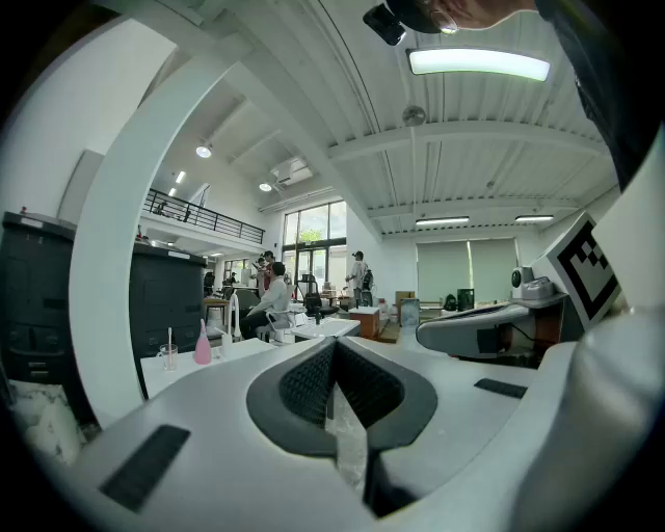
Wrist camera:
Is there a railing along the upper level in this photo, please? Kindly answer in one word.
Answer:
Yes
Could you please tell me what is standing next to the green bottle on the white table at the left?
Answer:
The bottle is pink, not green; a clear glass mug is beside it.
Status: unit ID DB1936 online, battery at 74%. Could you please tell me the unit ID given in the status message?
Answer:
The unit ID is DB1936.
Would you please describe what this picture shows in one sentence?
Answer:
A wide-angle view past a gripper shows a bright, white, high-ceilinged workspace with tables, large black cases, a railed upper level and a few people in the background.
What's the depth to the point at x=208, y=334 in m?
Answer:
1.08 metres
